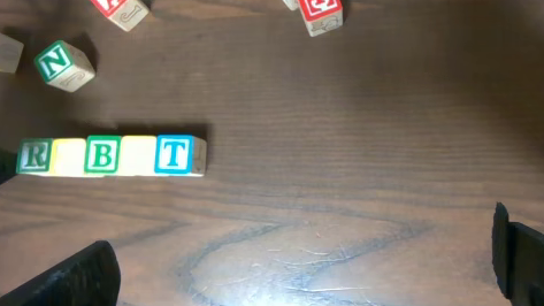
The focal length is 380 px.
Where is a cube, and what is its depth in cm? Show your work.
Pixel: (63, 63)
Edge pixels: (45, 80), (83, 54)
Apparent size = √((83 − 45)² + (80 − 54)²) = 46 px
True size ≈ 3.8 cm
Depth = focal length × true size ÷ apparent size = 380 × 3.8 ÷ 46 = 31.4 cm
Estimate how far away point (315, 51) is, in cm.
31.6
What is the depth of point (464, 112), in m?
0.292
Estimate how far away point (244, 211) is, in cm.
30.2
